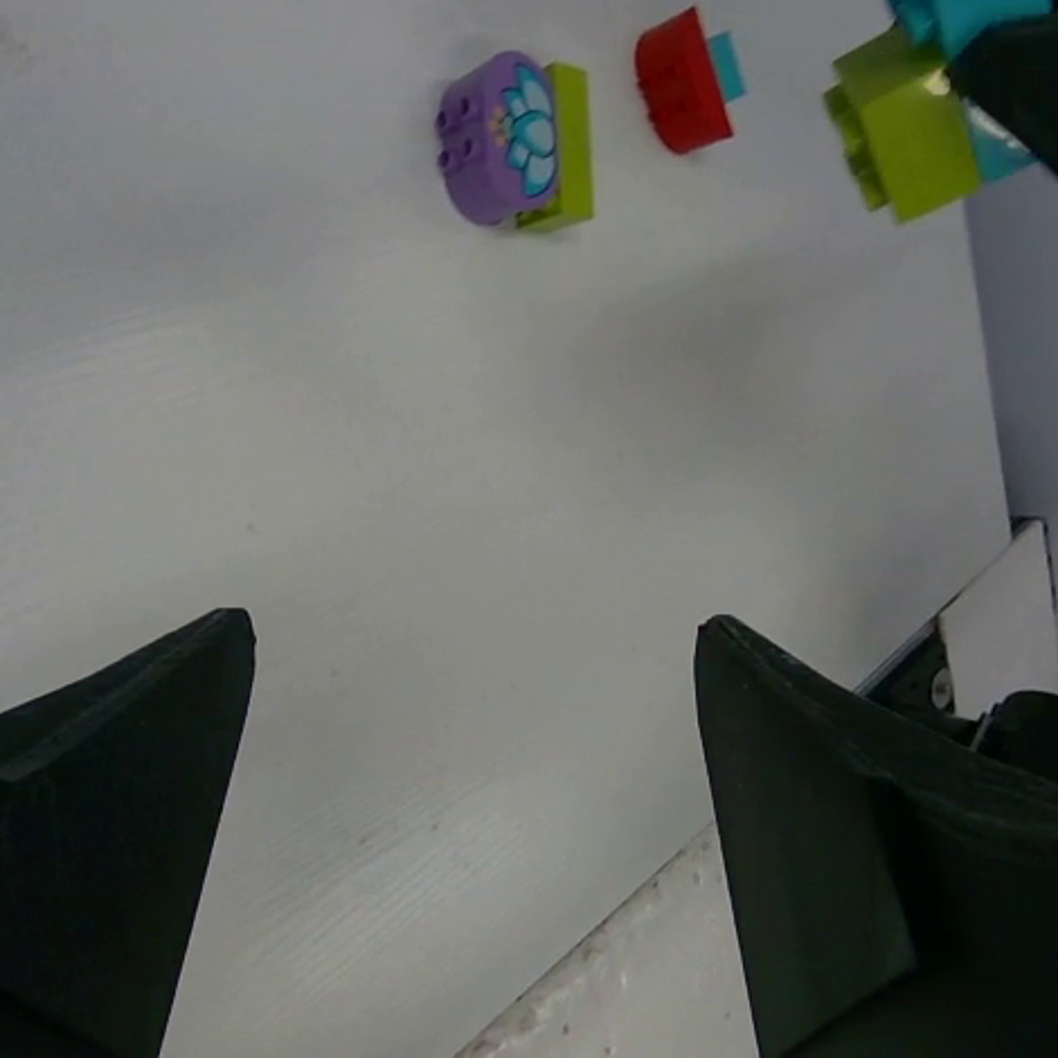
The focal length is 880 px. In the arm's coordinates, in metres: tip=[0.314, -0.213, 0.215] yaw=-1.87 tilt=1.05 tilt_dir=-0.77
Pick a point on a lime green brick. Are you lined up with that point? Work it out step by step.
Lime green brick: pixel (897, 111)
Spot straight below the gripper: (131, 577)
Offset right in the image ≈ 0.094 m
Offset up in the image ≈ 0.108 m
Image right, in the arm's axes = (cos(yaw), sin(yaw)) = (cos(-1.87), sin(-1.87)) = (-0.295, -0.956)
Image up, in the arm's axes = (-sin(yaw), cos(yaw)) = (0.956, -0.295)
Move = offset right × image right + offset up × image up = 0.094 × (-0.295, -0.956) + 0.108 × (0.956, -0.295) = (0.076, -0.122) m
Goal = tip + move = (0.314, -0.213) + (0.076, -0.122) = (0.390, -0.335) m
Length of the move = √(0.076² + (-0.122)²) = 0.144 m
Lined up (within 0.02 m)? 0.144 ≥ 0.02, so no
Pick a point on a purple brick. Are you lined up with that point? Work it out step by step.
Purple brick: pixel (496, 124)
Spot straight below the gripper: (131, 577)
Offset right in the image ≈ 0.127 m
Offset up in the image ≈ 0.179 m
Image right, in the arm's axes = (cos(yaw), sin(yaw)) = (cos(-1.87), sin(-1.87)) = (-0.295, -0.956)
Image up, in the arm's axes = (-sin(yaw), cos(yaw)) = (0.956, -0.295)
Move = offset right × image right + offset up × image up = 0.127 × (-0.295, -0.956) + 0.179 × (0.956, -0.295) = (0.134, -0.174) m
Goal = tip + move = (0.314, -0.213) + (0.134, -0.174) = (0.448, -0.387) m
Length of the move = √(0.134² + (-0.174)²) = 0.220 m
Lined up (within 0.02 m)? 0.220 ≥ 0.02, so no
